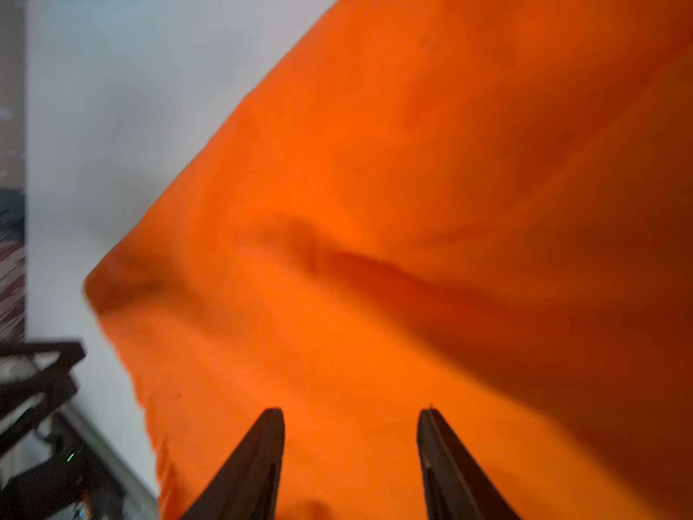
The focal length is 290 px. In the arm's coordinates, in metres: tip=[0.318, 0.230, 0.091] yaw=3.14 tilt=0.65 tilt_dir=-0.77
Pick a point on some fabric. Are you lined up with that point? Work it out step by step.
Fabric: at (427, 224)
Spot straight below the gripper: (416, 351)
Error right in the picture ≈ 0.011 m
Error up in the picture ≈ 0.064 m
Picture right, in the arm's axes = (cos(yaw), sin(yaw)) = (cos(3.14), sin(3.14)) = (-1.000, 0.002)
Picture up, in the arm's axes = (-sin(yaw), cos(yaw)) = (-0.002, -1.000)
Move = error right × picture right + error up × picture up = 0.011 × (-1.000, 0.002) + 0.064 × (-0.002, -1.000) = (-0.011, -0.064) m
Target = tip + move = (0.318, 0.230) + (-0.011, -0.064) = (0.307, 0.166) m
Distance to move = √((-0.011)² + (-0.064)²) = 0.065 m
Lined up (within 0.02 m)? 0.065 ≥ 0.02, so no
